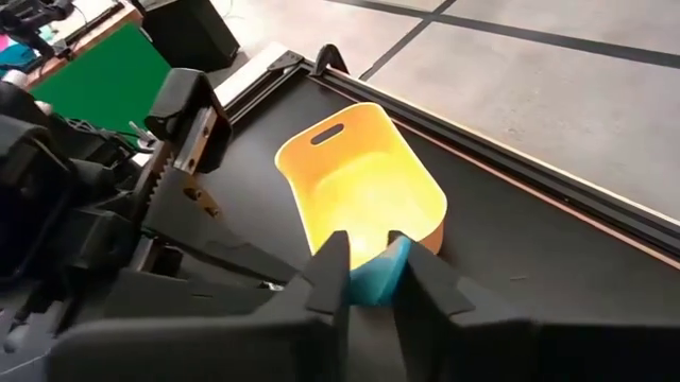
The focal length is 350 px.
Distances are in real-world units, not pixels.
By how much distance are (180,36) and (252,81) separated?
167.4 cm

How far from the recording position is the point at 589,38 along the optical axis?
1443 mm

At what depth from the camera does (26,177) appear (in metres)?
0.120

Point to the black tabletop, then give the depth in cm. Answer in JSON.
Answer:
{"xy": [553, 277], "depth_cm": 31.8}

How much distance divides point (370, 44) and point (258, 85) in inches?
55.83

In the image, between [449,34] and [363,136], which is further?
[449,34]

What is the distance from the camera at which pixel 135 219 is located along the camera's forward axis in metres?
0.156

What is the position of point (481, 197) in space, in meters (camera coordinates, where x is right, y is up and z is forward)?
(0.164, -0.008, 0.395)

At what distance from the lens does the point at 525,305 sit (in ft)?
1.030

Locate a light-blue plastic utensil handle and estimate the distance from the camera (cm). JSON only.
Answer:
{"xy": [379, 272], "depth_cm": 8.5}

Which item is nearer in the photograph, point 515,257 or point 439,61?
point 515,257

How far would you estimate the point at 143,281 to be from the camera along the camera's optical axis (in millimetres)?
141

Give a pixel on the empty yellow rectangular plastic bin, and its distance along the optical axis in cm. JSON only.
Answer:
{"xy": [361, 185], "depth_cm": 47.1}

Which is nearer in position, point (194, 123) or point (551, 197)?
point (194, 123)

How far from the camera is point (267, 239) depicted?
19.24 inches

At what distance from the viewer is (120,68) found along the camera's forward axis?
1440mm

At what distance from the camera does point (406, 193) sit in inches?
17.03

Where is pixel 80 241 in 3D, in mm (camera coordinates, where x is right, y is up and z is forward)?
(-103, -20, 136)

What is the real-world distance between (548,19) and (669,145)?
0.871 metres

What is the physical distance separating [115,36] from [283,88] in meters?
1.116
